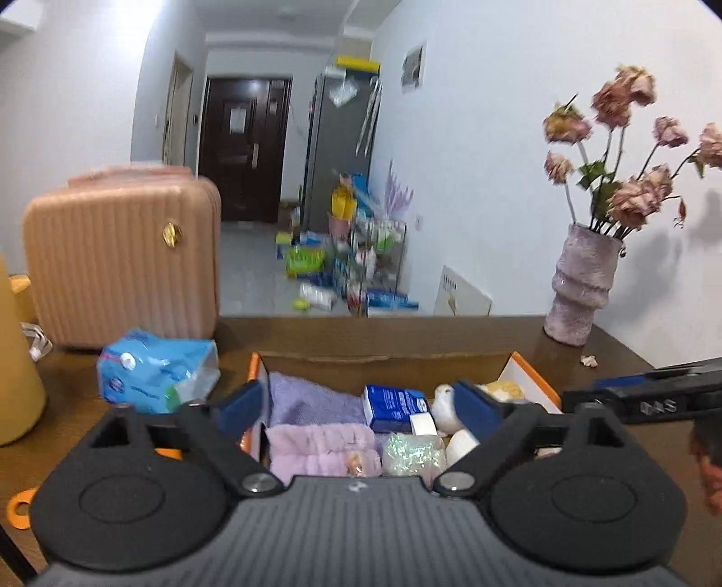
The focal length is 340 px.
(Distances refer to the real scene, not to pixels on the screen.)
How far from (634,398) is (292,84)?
481.8 centimetres

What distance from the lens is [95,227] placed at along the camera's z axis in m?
0.321

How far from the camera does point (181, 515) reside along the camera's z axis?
0.044 m

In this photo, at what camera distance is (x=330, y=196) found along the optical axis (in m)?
2.910

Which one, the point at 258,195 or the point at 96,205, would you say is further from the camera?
the point at 258,195

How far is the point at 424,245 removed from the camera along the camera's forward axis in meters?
1.854

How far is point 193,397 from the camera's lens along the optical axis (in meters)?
0.327

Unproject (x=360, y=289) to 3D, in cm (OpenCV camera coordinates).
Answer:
(0.6, -7.8, 219.9)

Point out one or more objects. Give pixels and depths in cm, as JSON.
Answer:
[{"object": "blue packet", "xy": [393, 402], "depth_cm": 36.0}, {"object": "lilac towel", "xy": [312, 398], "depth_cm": 33.2}, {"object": "pink fluffy cloth", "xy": [321, 447], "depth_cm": 27.2}, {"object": "orange-rimmed cardboard box", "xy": [528, 371], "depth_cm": 38.3}, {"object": "glittery bag", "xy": [413, 454], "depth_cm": 26.7}, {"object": "blue tissue pack", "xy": [154, 375], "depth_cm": 31.0}]

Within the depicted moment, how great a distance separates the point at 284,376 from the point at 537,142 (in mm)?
1105

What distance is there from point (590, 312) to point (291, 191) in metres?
4.373

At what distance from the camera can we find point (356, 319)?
61.0 centimetres

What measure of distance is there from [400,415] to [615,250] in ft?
1.747

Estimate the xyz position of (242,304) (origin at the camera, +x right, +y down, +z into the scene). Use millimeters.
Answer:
(-843, 17, 2333)

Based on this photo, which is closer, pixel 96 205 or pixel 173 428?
pixel 173 428

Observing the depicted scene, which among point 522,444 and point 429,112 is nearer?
point 522,444

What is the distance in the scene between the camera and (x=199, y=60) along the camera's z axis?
9.969 ft

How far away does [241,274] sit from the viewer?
9.271 ft
